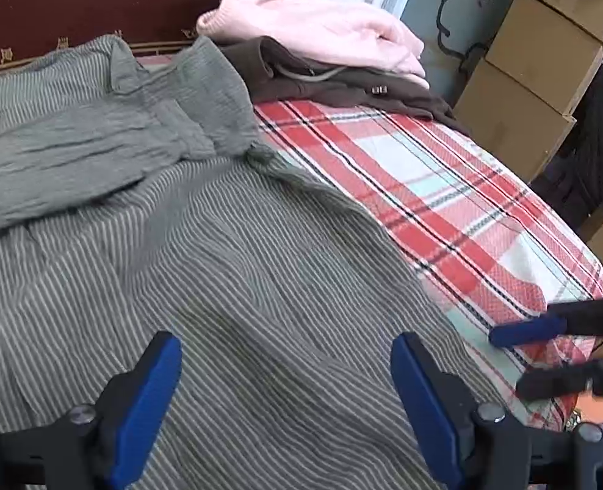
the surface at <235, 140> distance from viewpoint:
28.3 centimeters
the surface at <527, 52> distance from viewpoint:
85.1 centimeters
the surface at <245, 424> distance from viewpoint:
15.1 centimeters
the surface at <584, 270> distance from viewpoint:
34.2 centimeters
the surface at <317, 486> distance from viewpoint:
13.6 centimeters
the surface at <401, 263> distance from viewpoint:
23.7 centimeters
